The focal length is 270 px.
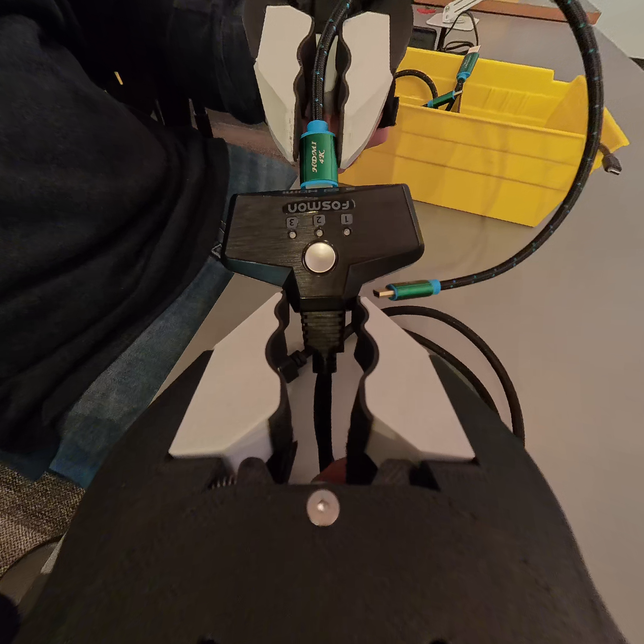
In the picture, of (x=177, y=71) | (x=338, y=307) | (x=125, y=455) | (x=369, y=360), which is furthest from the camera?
(x=177, y=71)

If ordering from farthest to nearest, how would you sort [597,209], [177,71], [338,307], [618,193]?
[618,193], [597,209], [177,71], [338,307]

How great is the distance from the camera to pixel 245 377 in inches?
3.24

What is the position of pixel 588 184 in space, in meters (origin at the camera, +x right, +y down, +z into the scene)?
(0.399, -0.206, 0.404)

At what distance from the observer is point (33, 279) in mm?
180

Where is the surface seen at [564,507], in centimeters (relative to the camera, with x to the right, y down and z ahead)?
(15.9, 12.1, 17.7)

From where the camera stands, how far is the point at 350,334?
22.7cm

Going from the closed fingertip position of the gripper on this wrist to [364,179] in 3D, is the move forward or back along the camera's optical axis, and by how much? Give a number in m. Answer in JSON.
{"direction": "forward", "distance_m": 0.202}

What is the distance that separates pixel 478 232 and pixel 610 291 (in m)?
0.15

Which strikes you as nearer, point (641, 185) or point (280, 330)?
point (280, 330)

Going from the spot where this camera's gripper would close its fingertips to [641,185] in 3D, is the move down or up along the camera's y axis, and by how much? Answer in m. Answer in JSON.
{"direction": "up", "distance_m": 0.193}

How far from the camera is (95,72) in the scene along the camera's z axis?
290 millimetres

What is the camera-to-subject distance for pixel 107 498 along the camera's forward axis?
0.177 ft

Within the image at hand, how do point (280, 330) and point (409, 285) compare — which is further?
point (409, 285)

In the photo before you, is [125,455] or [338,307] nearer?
[125,455]

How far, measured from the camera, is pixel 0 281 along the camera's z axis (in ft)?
0.54

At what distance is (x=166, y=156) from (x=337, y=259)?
0.889 feet

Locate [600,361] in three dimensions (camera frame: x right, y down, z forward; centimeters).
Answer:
(24.5, 3.5, 23.8)

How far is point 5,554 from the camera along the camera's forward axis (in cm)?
67.2

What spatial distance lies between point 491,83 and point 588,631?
55.2cm

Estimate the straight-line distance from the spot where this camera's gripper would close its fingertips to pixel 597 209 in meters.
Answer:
0.46

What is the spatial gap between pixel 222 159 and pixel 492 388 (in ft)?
1.31

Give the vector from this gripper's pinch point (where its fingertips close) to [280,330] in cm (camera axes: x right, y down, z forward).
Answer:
(-1.6, 1.8, -5.0)

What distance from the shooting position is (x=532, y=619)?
0.04 metres

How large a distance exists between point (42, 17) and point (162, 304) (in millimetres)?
223

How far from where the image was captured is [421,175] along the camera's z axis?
0.33 meters

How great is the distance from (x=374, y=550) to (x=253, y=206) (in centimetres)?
13.6
